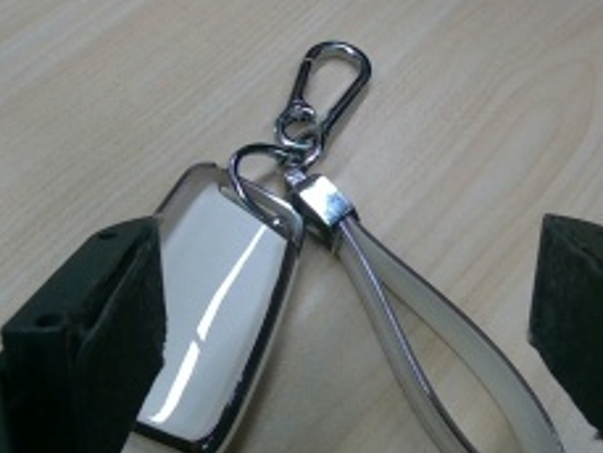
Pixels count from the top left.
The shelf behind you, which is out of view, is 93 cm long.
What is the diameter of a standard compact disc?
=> 12 cm
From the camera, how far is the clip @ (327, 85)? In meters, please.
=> 0.179
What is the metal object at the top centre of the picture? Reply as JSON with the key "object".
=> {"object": "carabiner clip"}
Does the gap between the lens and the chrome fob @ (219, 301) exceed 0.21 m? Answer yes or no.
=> No.
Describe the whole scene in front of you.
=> A pale key fob with shiny metallic edges lies on a light wood-grain surface, joined by metal rings to a clip and a looped strap. Your two dark gripper fingers are visible at the left and right edges of the view.
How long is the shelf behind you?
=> The shelf behind you is 93 cm long.
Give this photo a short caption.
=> Key fob and strap on wood
